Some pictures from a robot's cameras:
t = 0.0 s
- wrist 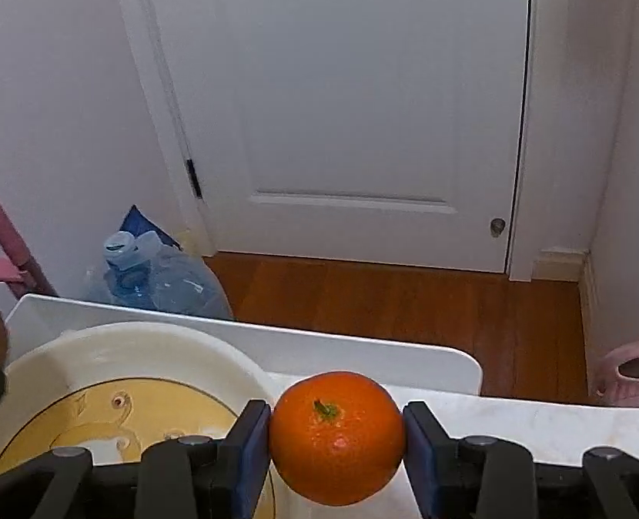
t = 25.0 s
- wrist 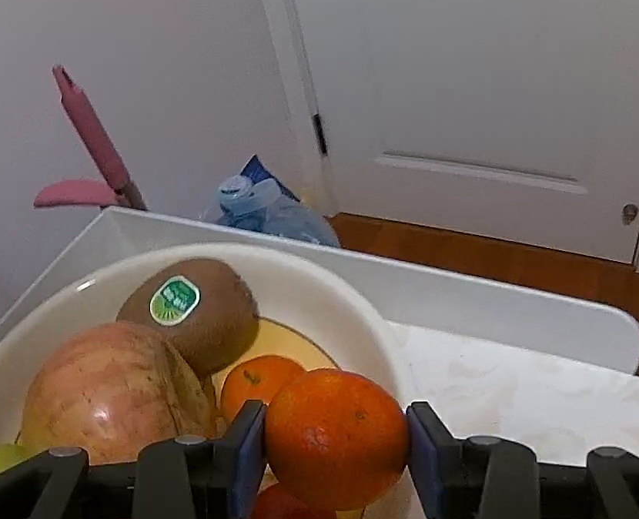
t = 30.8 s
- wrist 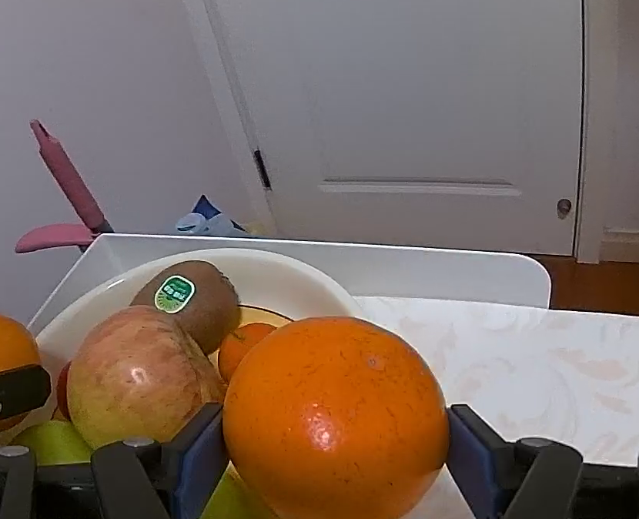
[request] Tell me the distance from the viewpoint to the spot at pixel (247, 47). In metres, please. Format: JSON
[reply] {"value_m": 1.220}
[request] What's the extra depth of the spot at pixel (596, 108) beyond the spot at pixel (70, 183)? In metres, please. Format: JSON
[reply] {"value_m": 0.574}
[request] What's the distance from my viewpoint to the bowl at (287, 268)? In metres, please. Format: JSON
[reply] {"value_m": 0.302}
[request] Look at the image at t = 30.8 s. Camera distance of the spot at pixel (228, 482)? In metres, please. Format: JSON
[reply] {"value_m": 0.196}
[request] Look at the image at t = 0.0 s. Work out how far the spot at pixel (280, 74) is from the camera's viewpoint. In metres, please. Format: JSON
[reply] {"value_m": 1.162}
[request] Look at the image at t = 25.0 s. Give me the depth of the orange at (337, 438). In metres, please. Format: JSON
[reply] {"value_m": 0.116}
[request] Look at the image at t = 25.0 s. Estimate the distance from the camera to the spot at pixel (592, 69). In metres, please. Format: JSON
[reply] {"value_m": 0.951}
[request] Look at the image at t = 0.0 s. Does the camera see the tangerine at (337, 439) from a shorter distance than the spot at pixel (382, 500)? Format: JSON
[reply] {"value": true}
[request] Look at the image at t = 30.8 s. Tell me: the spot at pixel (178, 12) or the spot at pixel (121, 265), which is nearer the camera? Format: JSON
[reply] {"value": "spot at pixel (121, 265)"}
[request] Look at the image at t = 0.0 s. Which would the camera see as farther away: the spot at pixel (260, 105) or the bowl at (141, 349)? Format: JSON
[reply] {"value": "spot at pixel (260, 105)"}
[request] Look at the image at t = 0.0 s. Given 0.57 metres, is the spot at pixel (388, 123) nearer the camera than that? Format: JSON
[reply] {"value": false}
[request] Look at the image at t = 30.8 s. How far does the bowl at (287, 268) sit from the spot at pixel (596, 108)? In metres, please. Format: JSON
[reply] {"value_m": 1.005}
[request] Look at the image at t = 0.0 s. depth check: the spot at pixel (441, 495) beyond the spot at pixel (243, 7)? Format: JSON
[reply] {"value": false}
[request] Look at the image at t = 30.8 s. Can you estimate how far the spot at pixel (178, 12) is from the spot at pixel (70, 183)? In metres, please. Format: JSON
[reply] {"value_m": 0.835}
